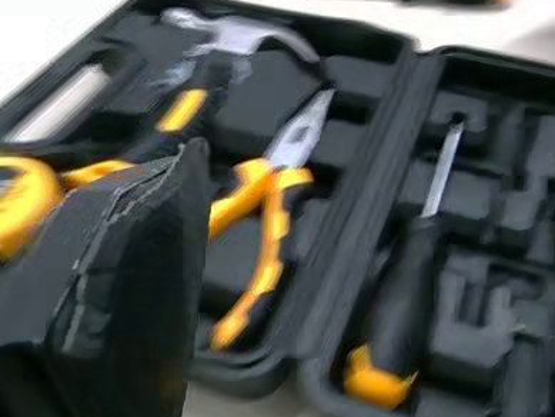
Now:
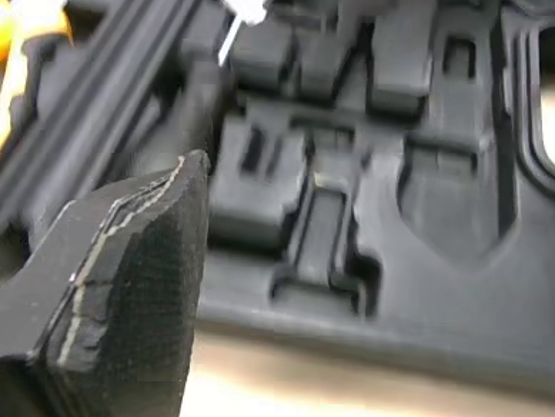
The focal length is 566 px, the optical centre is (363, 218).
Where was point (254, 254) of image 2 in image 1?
[467, 395]
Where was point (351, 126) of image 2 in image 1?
[542, 276]
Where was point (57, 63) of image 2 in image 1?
[309, 216]
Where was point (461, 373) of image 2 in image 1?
out of view
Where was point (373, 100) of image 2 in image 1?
out of view
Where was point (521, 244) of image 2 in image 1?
out of view
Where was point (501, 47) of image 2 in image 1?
out of view
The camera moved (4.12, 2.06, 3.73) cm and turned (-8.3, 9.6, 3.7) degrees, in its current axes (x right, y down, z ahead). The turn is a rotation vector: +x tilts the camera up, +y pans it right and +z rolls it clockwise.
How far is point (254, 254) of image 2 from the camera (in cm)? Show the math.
Same point in image 1: (467, 395)
Lens distortion: small
Without the rotation = (467, 395) rotated by (8.3, -9.6, -3.7) degrees = (377, 302)
Parallax in x = 377 - 254 = 123 px
Pixels from centre = 377 - 363 = 14 px
Depth = (focal length * move right - pixels from centre * move ahead) / parallax = (566 * 4.12 - 14 * 3.73) / 123 = (2331.92 - 52.22) / 123 = 2279.7 / 123 = 18.5 cm
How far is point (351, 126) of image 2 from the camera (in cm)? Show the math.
Same point in image 1: (542, 276)
Lens distortion: small
Without the rotation = (542, 276) rotated by (8.3, -9.6, -3.7) degrees = (442, 185)
Parallax in x = 442 - 351 = 91 px
Pixels from centre = 442 - 363 = 79 px
Depth = (focal length * move right - pixels from centre * move ahead) / parallax = (566 * 4.12 - 79 * 3.73) / 91 = (2331.92 - 294.67) / 91 = 2037.25 / 91 = 22.4 cm
